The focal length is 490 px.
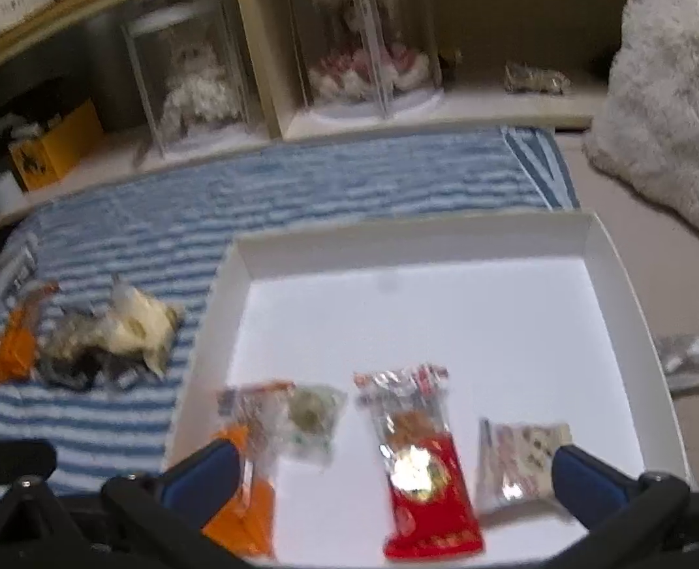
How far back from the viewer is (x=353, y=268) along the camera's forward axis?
0.43 metres

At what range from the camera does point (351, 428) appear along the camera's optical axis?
1.070 feet

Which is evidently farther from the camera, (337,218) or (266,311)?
(337,218)

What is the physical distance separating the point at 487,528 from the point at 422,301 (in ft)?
0.63

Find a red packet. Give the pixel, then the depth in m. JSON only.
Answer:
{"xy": [425, 480], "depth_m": 0.264}

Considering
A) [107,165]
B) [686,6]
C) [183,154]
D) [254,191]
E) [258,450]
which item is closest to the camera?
[258,450]

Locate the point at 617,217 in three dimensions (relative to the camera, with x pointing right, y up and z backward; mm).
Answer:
(280, 78, -457)

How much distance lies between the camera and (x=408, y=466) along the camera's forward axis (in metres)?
0.27

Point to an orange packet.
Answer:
(245, 506)

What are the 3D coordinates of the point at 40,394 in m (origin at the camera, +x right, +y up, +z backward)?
(-0.299, -0.095, -0.389)

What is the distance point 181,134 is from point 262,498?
54.0cm

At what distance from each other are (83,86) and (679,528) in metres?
1.10

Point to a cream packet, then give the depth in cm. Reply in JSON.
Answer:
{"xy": [141, 323], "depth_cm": 38.8}

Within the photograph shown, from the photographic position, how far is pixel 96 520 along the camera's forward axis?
0.245 feet

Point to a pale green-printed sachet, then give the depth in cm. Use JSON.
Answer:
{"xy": [310, 418], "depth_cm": 32.0}

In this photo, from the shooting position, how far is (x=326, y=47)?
0.63 m

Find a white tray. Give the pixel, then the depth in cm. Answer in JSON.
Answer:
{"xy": [622, 285], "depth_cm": 32.0}

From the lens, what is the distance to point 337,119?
635 millimetres

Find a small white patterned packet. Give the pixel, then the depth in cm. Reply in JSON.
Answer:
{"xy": [519, 457], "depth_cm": 26.4}

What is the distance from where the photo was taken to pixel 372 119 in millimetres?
616

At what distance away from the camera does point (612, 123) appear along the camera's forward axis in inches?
18.45

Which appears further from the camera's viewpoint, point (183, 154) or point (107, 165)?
point (107, 165)

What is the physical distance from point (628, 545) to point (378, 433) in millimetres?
261
